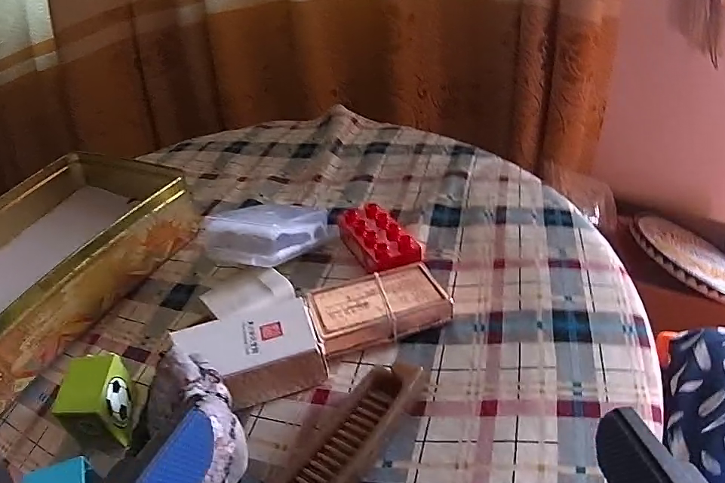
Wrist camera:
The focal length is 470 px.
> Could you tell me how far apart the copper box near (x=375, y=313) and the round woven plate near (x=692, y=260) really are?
~62.4cm
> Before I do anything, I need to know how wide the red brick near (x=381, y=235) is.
~3.6cm
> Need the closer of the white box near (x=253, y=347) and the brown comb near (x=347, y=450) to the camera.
the brown comb
